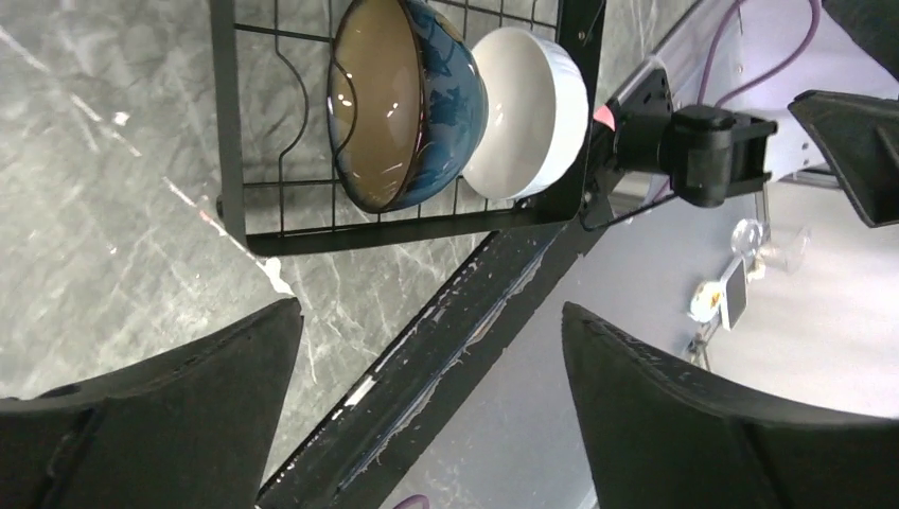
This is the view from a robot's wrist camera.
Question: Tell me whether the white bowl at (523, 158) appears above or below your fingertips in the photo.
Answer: above

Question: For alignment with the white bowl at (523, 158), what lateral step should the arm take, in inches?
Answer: right by 2.2

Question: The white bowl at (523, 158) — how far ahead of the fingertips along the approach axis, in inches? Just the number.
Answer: 6.5

